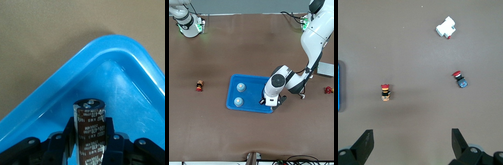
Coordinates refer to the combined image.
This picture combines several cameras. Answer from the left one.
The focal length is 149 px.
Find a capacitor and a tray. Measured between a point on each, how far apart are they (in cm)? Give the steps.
Capacitor: at (89, 128), depth ≈ 12.5 cm
Tray: at (156, 85), depth ≈ 13.3 cm
Difference in the image plane ≈ 7.0 cm
Depth difference = 13.3 - 12.5 = 0.8 cm
Total distance = sqrt(difference in the image plane^2 + depth difference^2) = sqrt(7.0^2 + 0.8^2) = 7.0 cm
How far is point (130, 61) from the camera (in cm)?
13.3
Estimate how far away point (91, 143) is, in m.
0.127
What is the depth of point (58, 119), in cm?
15.9
